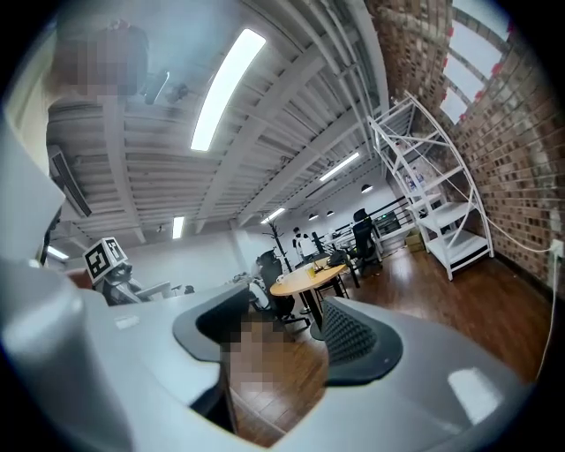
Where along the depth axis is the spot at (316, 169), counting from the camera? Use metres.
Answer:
3.95 metres
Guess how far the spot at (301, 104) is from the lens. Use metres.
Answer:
1.69 metres
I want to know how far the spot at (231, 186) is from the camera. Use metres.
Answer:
3.03 metres
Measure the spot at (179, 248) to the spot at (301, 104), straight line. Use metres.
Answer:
4.58 metres
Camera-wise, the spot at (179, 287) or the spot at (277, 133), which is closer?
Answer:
The spot at (277, 133)
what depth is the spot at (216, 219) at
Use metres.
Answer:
4.33 metres
